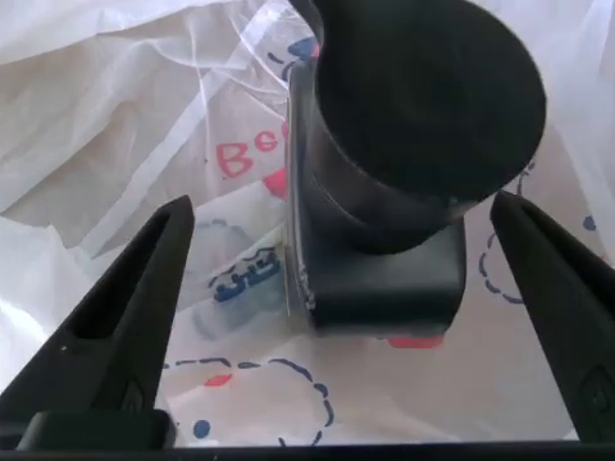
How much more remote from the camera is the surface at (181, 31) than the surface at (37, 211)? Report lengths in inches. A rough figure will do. 1 in
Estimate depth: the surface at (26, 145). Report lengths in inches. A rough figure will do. 7 in
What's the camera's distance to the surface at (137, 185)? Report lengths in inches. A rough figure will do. 7 in
